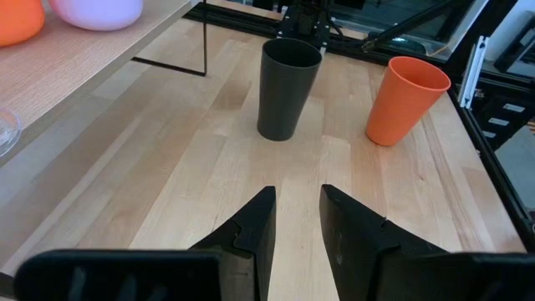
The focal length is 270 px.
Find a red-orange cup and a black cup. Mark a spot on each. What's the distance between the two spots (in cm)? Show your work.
Red-orange cup: at (402, 113), depth ≈ 38.4 cm
Black cup: at (290, 57), depth ≈ 37.6 cm
Difference across the image ≈ 17.8 cm
Depth difference = 38.4 - 37.6 = 0.8 cm
Distance = √(difference across the image² + depth difference²) = √(17.8² + 0.8²) = 17.8 cm
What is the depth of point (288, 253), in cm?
29.9
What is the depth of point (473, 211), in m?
0.383
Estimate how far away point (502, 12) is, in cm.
54.5
